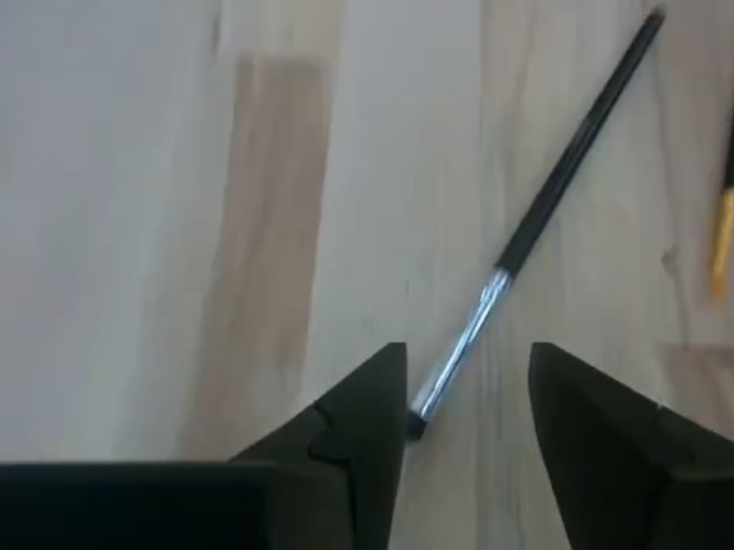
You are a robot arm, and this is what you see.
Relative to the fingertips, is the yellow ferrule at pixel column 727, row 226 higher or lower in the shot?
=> higher
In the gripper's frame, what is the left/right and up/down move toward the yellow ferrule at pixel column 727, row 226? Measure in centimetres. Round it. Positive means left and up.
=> (-7, 2)
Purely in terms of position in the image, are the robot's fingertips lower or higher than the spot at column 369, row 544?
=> higher
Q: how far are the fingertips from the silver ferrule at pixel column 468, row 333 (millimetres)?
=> 20
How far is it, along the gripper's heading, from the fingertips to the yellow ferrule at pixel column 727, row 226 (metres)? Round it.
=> 0.04
